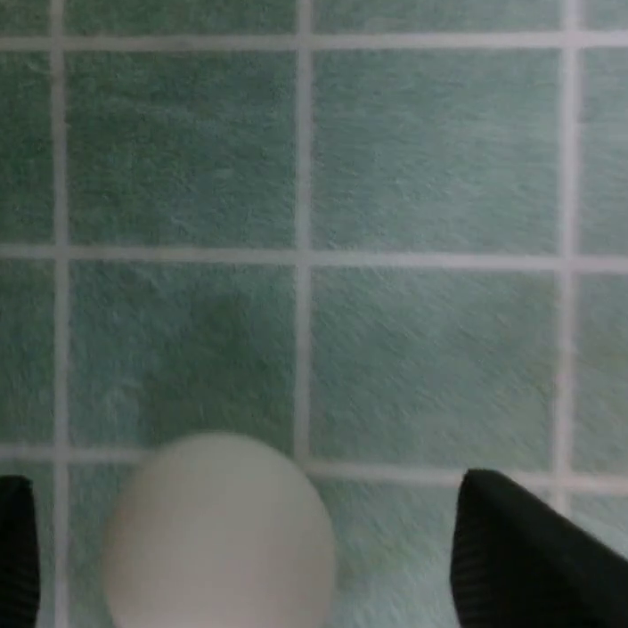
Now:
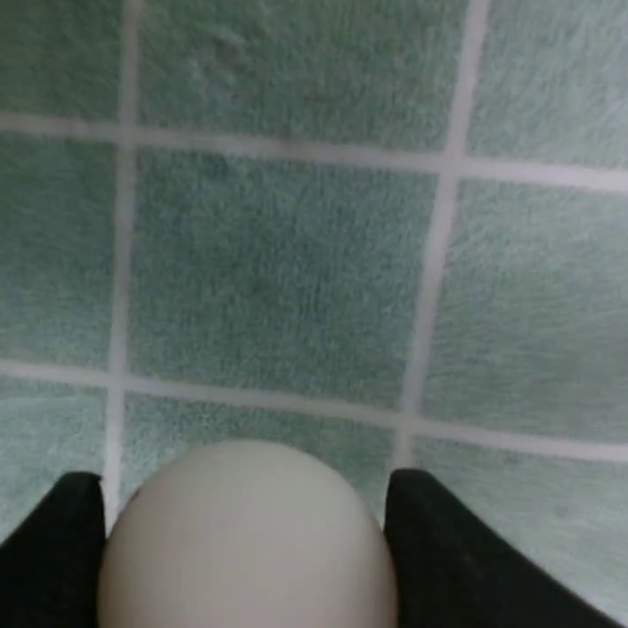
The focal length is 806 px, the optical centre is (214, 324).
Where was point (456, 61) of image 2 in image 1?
[290, 371]
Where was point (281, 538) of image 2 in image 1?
out of view
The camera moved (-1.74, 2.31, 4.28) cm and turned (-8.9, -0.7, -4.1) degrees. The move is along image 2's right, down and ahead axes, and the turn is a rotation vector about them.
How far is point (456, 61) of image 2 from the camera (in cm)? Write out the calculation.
In image 1: (290, 371)
Lens distortion: small
Without the rotation = (290, 371) rotated by (8.9, 0.7, 4.1) degrees = (301, 251)
Shift in y = 251 − 61 = 190 px
Pixels from centre = 251 − 324 = -73 px
Depth = (focal length × move down − pixels from centre × move ahead) / shift = (806 × 2.31 − (-73) × 4.28) / 190 = (1861.86 − (-312.44)) / 190 = 2174.3 / 190 = 11.4 cm
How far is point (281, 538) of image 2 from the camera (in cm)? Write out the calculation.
In image 1: out of view, so can't triangulate
Depth by eye ≈ 9.4 cm
